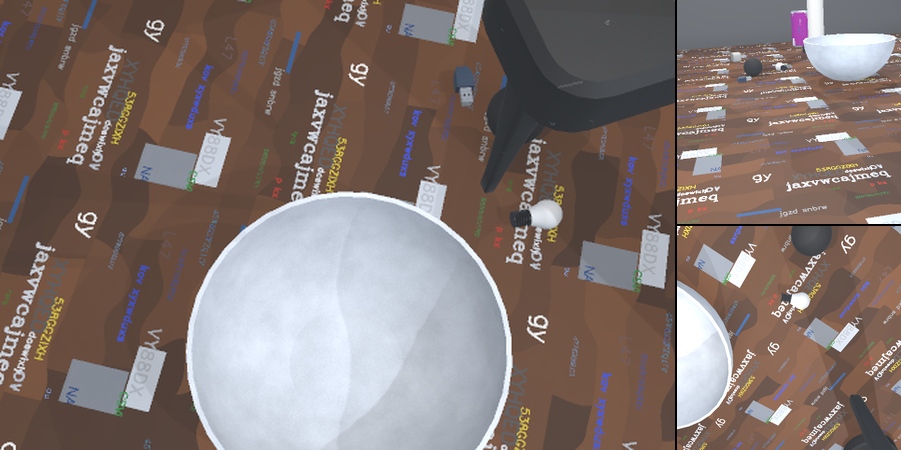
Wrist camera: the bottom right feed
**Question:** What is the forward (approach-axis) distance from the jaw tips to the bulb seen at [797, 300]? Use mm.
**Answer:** About 156 millimetres along the axis.

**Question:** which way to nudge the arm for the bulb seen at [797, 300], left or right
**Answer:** Right!

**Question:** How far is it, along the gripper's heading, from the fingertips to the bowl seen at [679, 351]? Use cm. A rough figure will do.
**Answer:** 17 centimetres in the pointing direction.

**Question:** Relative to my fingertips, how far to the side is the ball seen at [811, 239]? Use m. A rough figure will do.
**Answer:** I'd say 0.04 metres to the right.

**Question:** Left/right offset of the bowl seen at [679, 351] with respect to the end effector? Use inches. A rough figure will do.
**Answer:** Probably 5 inches to the left.

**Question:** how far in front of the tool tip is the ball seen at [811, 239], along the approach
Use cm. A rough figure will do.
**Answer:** 13 centimetres from the fingertips.

